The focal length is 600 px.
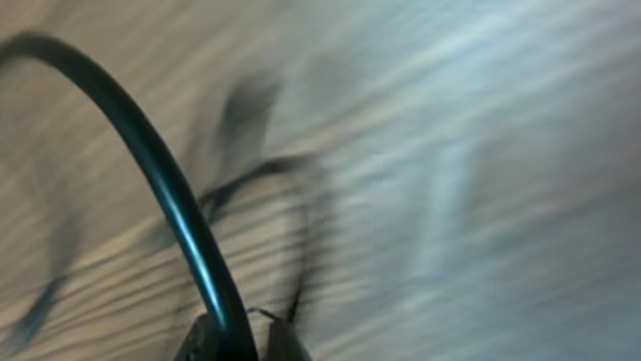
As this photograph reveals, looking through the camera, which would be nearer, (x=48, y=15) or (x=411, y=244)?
(x=411, y=244)

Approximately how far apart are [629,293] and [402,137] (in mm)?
93

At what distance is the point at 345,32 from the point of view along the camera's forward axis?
0.235 metres

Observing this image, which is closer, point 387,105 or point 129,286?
point 387,105

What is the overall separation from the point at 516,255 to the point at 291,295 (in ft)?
0.305

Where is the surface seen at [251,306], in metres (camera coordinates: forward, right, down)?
(0.271, -0.031, 0.056)

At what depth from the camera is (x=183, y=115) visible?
0.872 feet

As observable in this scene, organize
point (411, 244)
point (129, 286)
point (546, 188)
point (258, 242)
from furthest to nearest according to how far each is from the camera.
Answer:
point (129, 286) → point (258, 242) → point (411, 244) → point (546, 188)

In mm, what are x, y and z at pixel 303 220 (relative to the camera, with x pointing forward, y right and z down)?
(255, -8, 16)

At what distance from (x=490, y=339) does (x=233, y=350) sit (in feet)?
0.578

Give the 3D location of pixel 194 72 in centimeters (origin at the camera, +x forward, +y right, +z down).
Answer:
(26.0, -5.7, -4.8)

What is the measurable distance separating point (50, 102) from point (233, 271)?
0.129 metres

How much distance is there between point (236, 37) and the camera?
0.250 metres

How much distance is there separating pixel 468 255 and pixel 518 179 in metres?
0.034

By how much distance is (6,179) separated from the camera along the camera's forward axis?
310 mm

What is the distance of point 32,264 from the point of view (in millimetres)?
313

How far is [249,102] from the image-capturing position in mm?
254

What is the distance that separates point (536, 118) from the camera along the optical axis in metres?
0.217

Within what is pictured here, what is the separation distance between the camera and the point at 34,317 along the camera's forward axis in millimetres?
320

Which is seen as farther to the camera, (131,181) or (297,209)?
(131,181)

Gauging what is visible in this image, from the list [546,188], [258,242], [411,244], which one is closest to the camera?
[546,188]

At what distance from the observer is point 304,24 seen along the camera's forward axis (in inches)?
9.44

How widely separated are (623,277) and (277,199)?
5.12 inches
